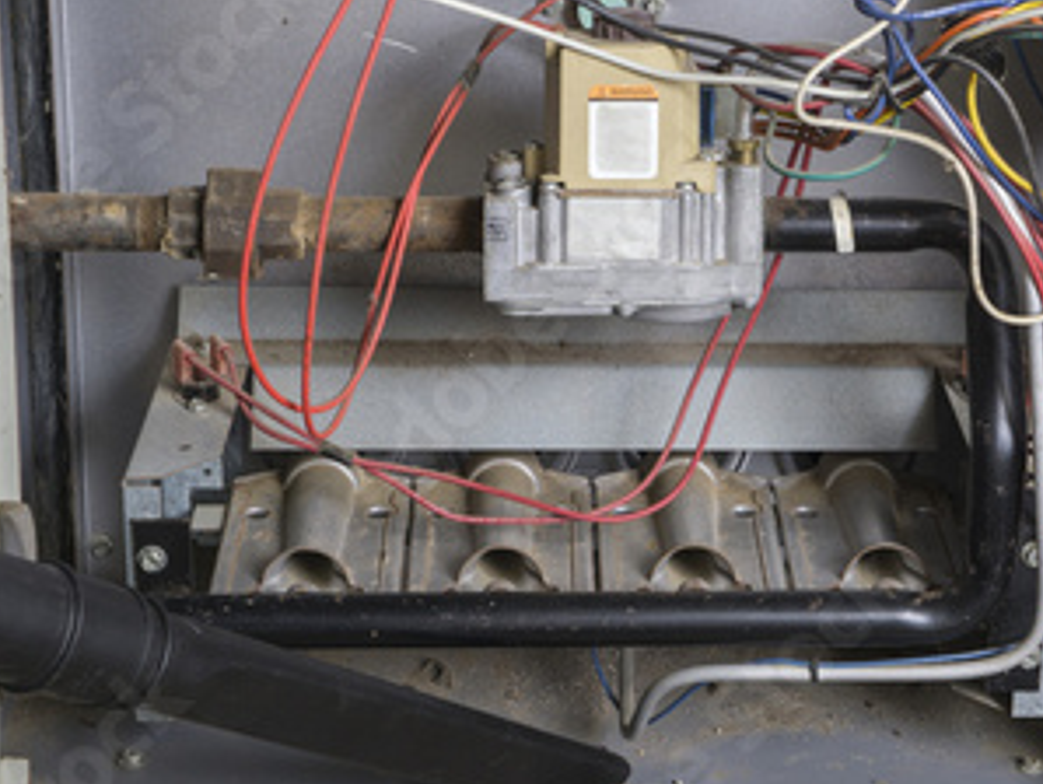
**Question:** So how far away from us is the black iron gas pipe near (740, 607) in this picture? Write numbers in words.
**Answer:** Ninety-eight centimetres.

